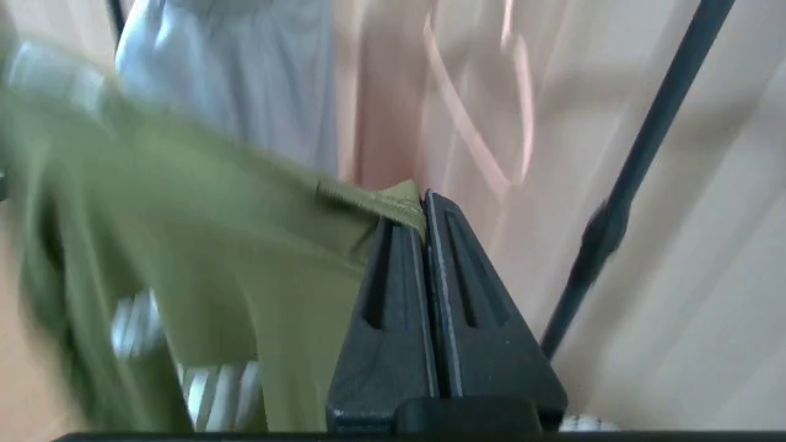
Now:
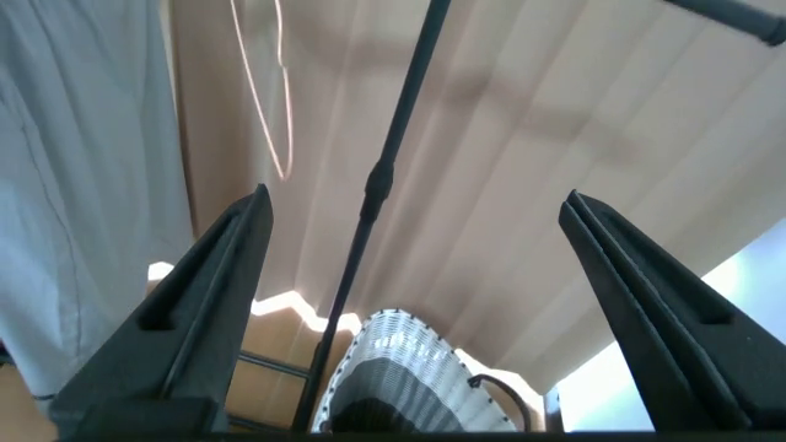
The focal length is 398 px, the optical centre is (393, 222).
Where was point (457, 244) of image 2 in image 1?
[685, 341]
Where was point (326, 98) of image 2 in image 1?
[514, 147]
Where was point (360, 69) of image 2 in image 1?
[560, 109]
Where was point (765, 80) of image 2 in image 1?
out of view
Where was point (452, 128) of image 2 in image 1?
[688, 177]
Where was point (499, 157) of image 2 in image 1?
[766, 218]
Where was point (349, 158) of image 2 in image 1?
[537, 219]
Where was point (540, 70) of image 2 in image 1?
out of view
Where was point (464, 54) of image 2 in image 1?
[714, 75]
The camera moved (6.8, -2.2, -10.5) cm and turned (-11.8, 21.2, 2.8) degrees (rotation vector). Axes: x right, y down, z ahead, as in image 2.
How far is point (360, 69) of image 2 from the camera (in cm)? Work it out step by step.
Match in image 1: (560, 109)
Lens distortion: small
Without the rotation = (560, 109) rotated by (11.8, -21.2, -2.8) degrees = (403, 22)
Shift in y = 22 - 69 = -47 px
Pixels from centre = 22 - 222 = -200 px
Depth = (focal length · move down - pixels from centre · move ahead) / shift = (398 · (-2.2) - (-200) · (-10.5)) / (-47) = (-875.6 - 2100) / (-47) = -2975.6 / (-47) = 63.3 cm
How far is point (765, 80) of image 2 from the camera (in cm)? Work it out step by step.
Match in image 1: out of view, so can't triangulate
Depth ≈ 59.1 cm
